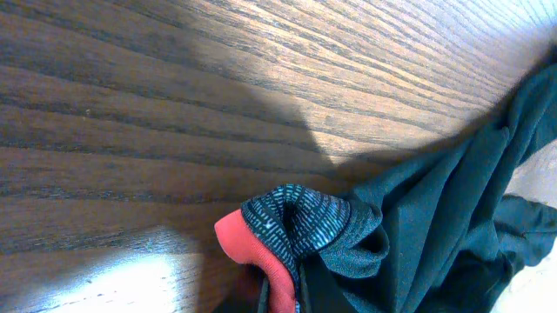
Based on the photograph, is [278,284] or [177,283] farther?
[177,283]

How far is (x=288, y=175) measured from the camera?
0.426ft

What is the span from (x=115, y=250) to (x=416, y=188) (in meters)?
0.178

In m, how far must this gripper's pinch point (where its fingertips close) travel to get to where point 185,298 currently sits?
0.042

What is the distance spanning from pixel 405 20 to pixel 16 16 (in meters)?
0.179

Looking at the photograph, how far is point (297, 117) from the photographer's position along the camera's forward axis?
128 millimetres

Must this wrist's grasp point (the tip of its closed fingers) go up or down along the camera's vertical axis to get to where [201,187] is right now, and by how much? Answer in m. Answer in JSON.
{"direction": "up", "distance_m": 0.023}

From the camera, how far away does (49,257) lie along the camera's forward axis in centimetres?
7.9

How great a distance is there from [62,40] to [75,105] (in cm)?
1.7

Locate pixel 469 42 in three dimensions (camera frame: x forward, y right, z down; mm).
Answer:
(232, 157, -95)

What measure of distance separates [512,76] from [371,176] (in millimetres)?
273

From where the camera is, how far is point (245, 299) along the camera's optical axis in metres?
0.060

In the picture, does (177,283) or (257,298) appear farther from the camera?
(177,283)

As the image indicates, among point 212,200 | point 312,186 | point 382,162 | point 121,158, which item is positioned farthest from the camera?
point 382,162

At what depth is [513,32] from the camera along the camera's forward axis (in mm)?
296

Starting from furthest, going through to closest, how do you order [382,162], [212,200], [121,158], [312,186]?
[382,162] → [312,186] → [212,200] → [121,158]

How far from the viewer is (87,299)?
86 mm

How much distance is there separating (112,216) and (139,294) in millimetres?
30

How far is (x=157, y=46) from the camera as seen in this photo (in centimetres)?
8.8

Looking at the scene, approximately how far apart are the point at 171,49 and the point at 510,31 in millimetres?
352

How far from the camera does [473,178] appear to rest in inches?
9.37

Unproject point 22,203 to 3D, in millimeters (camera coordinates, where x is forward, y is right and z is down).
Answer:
(74, -68, 12)

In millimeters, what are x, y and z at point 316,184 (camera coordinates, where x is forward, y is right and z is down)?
(142, 18, 14)

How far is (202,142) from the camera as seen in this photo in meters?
0.102

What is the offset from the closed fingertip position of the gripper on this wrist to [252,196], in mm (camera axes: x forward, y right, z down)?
(24, -11, -17)

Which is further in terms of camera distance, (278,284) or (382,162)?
(382,162)

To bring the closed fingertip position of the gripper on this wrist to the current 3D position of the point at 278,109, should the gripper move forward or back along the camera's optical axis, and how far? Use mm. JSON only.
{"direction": "forward", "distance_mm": 26}
